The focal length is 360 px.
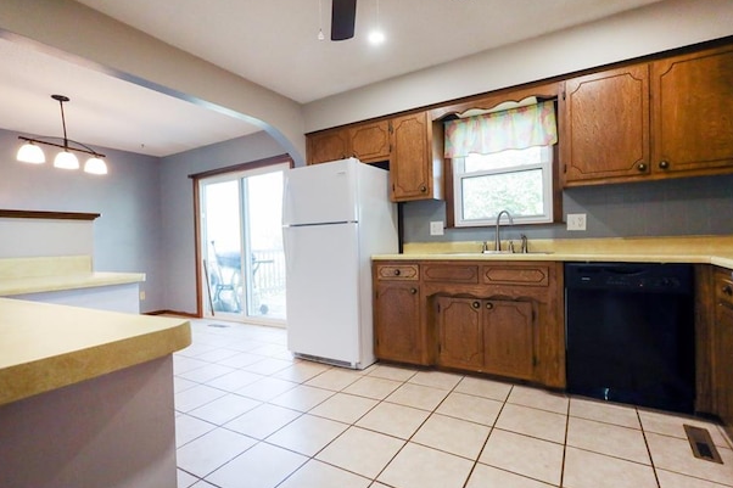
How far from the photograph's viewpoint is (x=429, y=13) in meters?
2.24

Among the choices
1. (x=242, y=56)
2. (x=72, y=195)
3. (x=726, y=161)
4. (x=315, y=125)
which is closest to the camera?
(x=726, y=161)

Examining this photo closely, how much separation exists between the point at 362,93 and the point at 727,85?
2.49 metres

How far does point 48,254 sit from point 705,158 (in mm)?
3959

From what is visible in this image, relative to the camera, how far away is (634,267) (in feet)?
6.64

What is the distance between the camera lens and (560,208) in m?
2.70

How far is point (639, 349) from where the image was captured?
2031 mm

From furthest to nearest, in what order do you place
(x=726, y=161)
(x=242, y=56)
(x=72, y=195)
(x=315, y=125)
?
(x=72, y=195)
(x=315, y=125)
(x=242, y=56)
(x=726, y=161)

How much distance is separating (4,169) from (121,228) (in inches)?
53.5

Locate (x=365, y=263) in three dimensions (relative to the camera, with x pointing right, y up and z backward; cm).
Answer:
(0, -16, -289)

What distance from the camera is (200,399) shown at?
2416mm

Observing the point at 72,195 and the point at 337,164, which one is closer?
the point at 337,164

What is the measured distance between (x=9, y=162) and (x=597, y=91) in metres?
5.90

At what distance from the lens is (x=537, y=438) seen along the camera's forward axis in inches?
70.2

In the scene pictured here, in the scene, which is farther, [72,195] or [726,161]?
[72,195]

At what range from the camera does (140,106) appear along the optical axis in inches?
143

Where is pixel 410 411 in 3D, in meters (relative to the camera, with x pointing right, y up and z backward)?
(0.26, -0.99, -2.11)

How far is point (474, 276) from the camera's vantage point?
2.51 m

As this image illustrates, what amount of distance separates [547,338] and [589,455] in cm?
75

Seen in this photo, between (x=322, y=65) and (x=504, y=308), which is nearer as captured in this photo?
(x=504, y=308)

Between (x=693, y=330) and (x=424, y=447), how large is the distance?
1582 millimetres

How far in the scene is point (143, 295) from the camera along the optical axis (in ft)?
17.5

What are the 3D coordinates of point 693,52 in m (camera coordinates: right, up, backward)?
(1.96, 1.14, -2.14)
